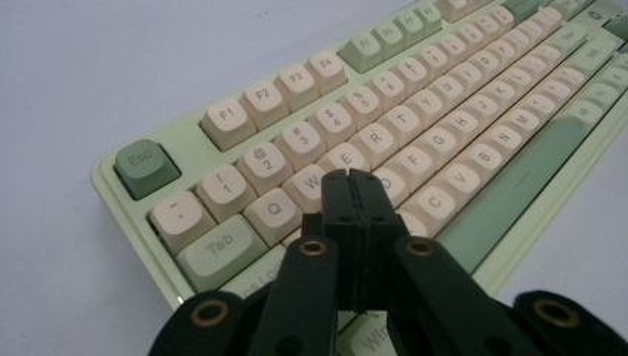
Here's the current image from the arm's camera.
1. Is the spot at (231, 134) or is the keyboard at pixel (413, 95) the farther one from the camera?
The keyboard at pixel (413, 95).
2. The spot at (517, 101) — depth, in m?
0.18 meters.
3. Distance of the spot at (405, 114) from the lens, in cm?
15 centimeters.
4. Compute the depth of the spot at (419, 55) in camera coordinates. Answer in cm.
17 centimeters.
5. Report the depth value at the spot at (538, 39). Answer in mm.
206 millimeters.
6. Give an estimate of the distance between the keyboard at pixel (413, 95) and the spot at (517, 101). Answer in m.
0.07 meters.
